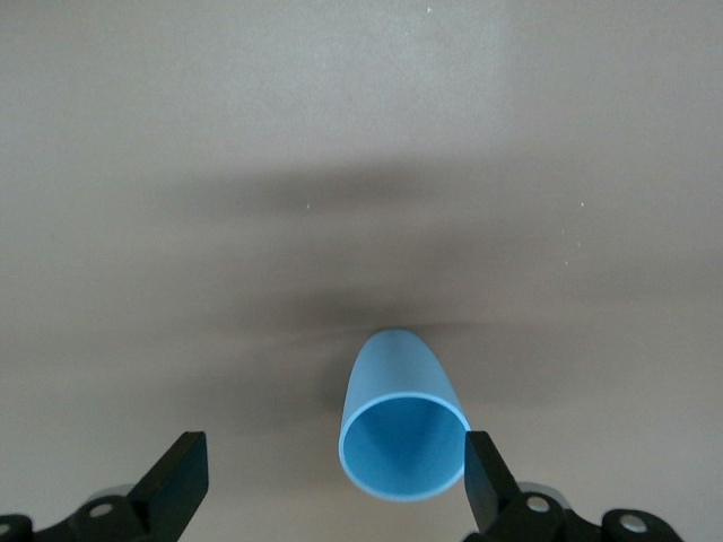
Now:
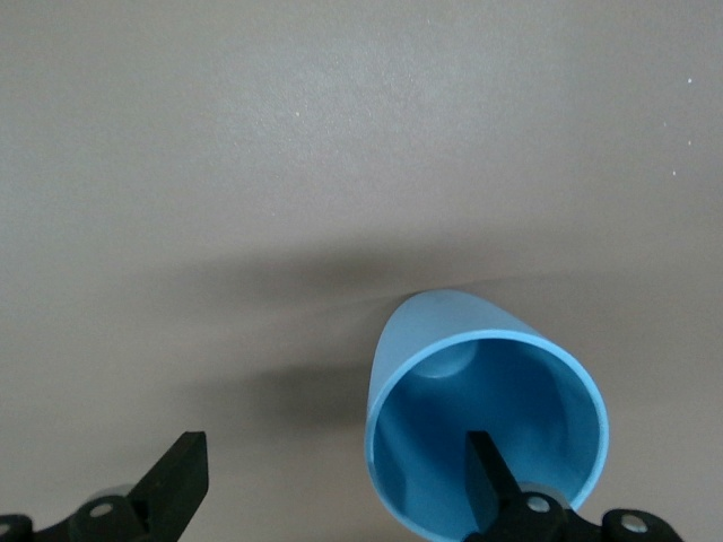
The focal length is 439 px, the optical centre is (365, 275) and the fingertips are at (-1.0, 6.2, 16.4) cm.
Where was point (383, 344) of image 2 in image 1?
[354, 379]
